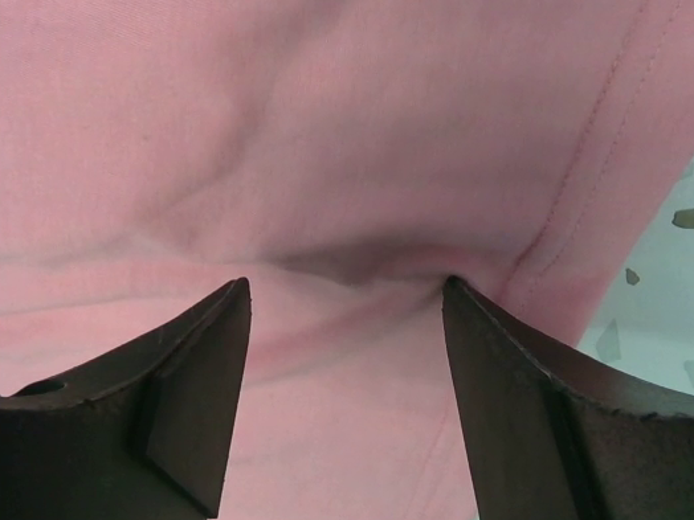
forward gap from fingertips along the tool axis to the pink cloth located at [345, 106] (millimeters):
28
